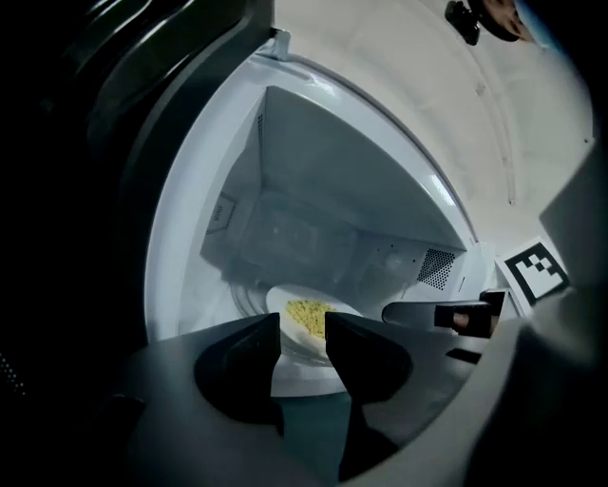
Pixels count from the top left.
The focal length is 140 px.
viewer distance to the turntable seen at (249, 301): 16.9 cm
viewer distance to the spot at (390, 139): 7.2 cm
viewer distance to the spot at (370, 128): 6.8 cm
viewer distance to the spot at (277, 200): 31.8 cm
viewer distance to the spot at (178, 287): 5.9 cm
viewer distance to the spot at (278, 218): 32.8 cm
